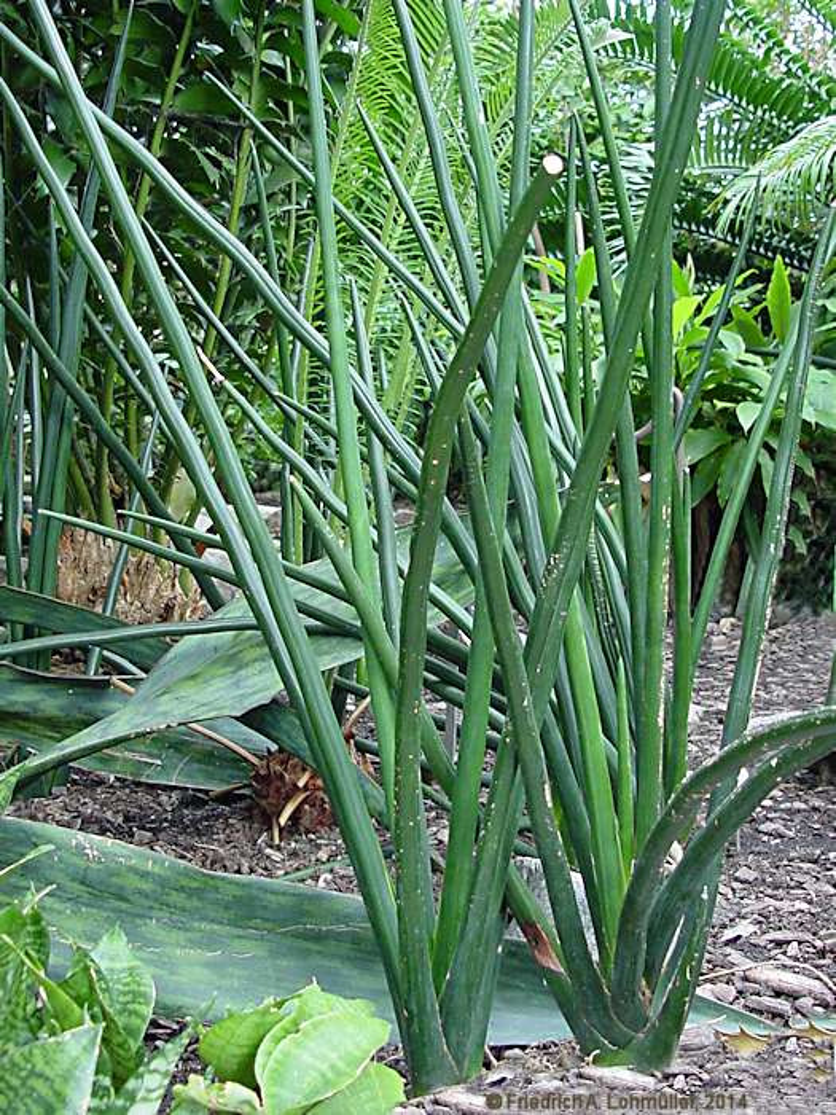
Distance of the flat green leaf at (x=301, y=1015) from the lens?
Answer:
Depth: 119.7 centimetres.
